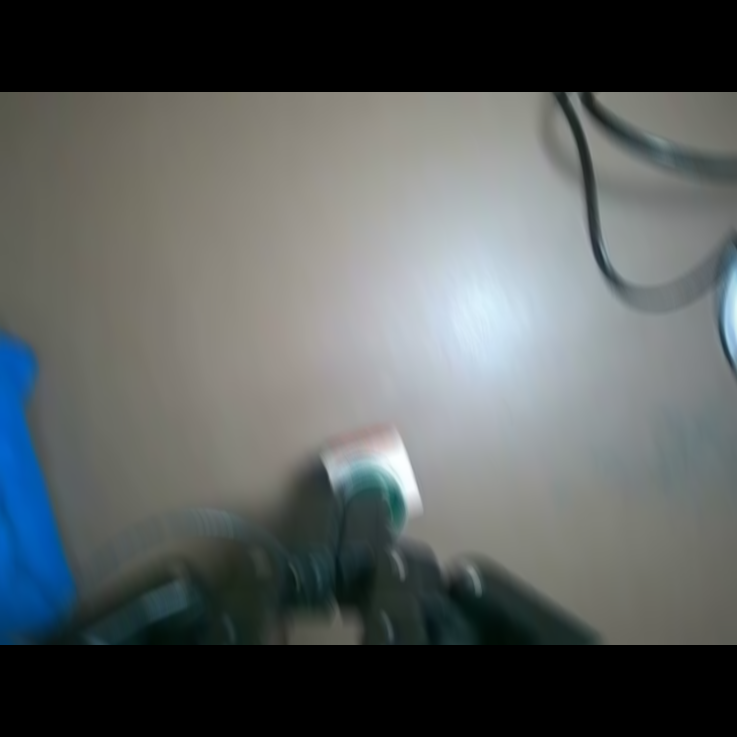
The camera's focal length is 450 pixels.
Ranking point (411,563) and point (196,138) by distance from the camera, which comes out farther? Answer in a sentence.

Of point (411,563) and point (196,138), the one sitting further away is point (196,138).

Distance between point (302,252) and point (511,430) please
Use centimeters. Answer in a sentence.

Measured in 3D, the distance from point (302,252) to point (511,430) is 15.0 centimetres.

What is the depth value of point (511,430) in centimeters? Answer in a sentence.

In camera coordinates, point (511,430) has a depth of 24.5 centimetres.

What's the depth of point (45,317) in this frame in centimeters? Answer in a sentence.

Point (45,317) is at a depth of 24.6 centimetres.

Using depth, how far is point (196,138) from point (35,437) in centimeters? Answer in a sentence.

The direct distance between point (196,138) and point (35,437) works out to 18.9 centimetres.

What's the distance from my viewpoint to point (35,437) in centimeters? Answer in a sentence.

The estimated depth of point (35,437) from the camera is 24.9 centimetres.

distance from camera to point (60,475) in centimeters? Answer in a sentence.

The distance from the camera to point (60,475) is 24.9 centimetres.

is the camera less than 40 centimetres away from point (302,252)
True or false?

true

